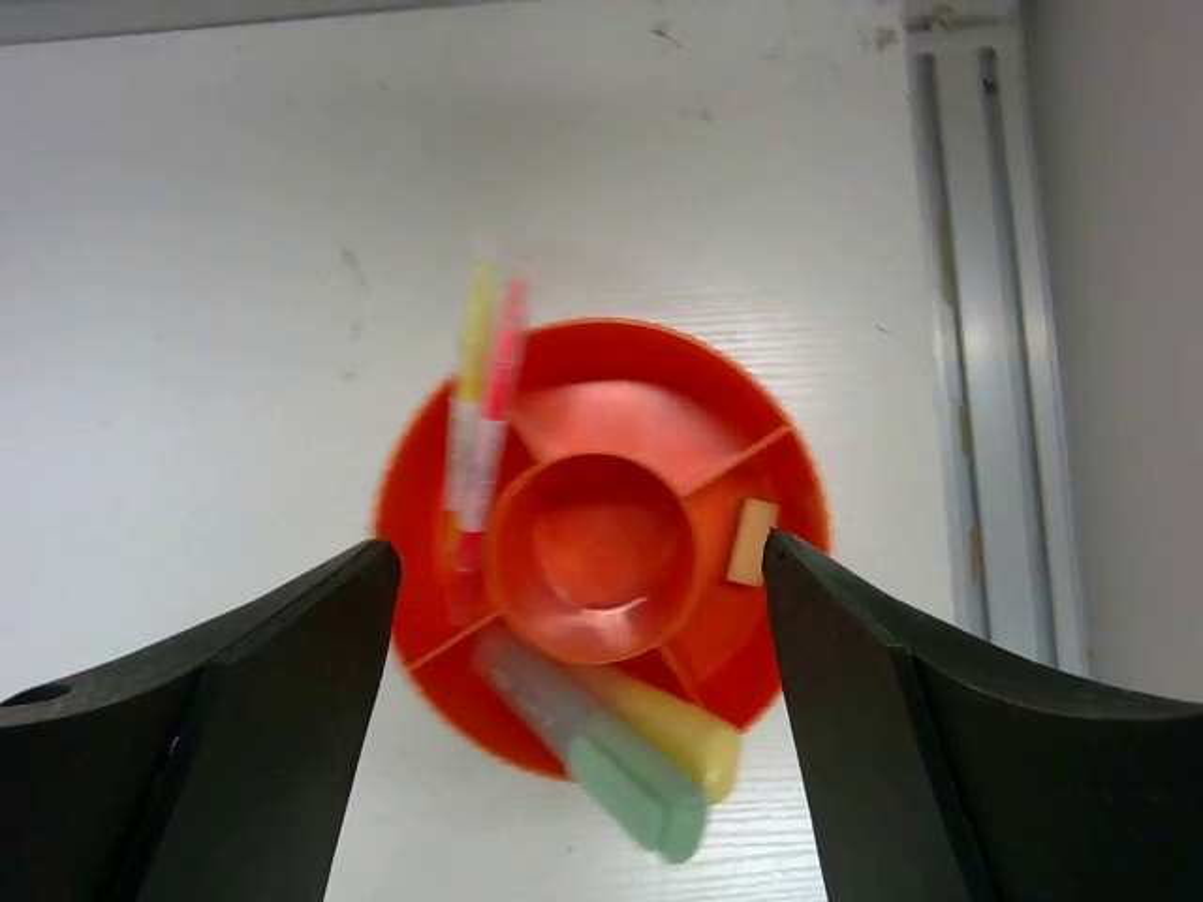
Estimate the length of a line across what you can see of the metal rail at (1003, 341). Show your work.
Real span: about 5.6 cm
Edges: (937, 348), (1055, 336)
Apparent span = sqrt((1055 - 937)^2 + (348 - 336)^2) = 119 px
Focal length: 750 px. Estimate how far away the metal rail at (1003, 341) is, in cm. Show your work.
Depth = focal length * real span / apparent span = 750 * 5.6 / 119 = 35.3 cm
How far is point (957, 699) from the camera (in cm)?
6.9
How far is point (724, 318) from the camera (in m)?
0.335
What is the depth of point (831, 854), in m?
0.107
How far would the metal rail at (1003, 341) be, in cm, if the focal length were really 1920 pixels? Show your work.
Depth = focal length * real span / apparent span = 1920 * 5.6 / 119 = 90.4 cm
